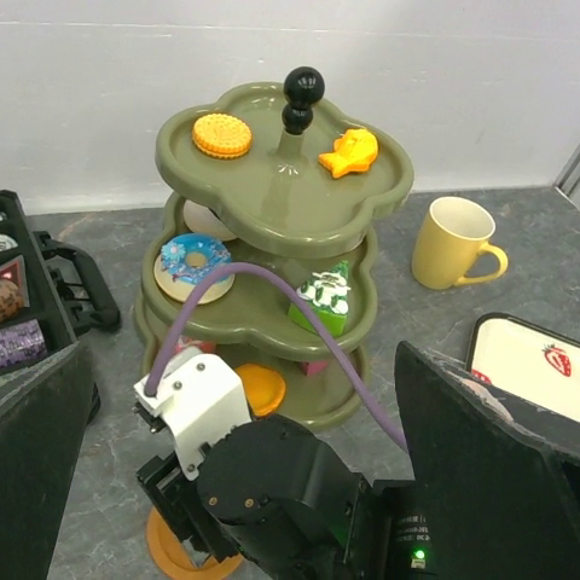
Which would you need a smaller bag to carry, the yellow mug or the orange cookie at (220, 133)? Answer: the orange cookie
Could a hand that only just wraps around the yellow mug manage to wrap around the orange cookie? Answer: yes
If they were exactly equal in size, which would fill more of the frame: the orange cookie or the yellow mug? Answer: the orange cookie
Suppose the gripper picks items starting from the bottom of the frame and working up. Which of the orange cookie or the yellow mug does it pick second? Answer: the orange cookie
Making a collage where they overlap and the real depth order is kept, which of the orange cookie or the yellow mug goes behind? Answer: the yellow mug
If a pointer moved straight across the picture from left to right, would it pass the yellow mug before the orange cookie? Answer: no
